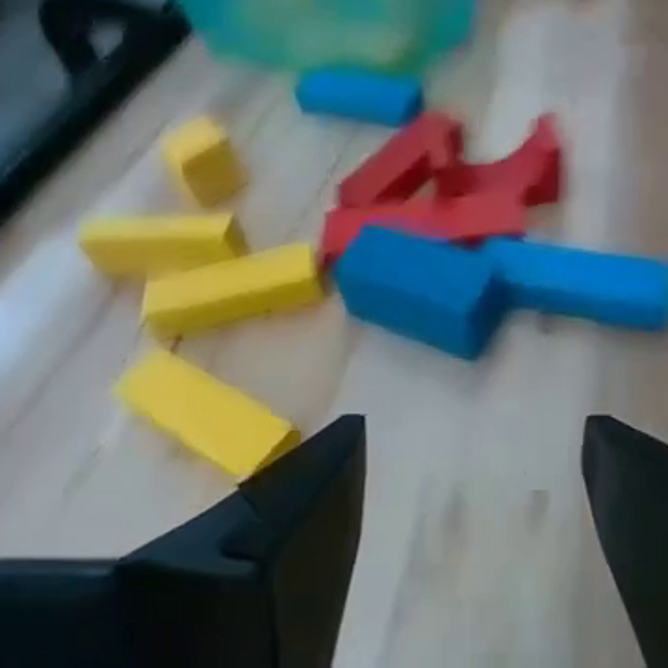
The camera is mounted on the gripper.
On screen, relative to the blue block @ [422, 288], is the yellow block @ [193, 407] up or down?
down
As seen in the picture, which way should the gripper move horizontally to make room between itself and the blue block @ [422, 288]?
right
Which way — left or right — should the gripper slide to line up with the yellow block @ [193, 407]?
left
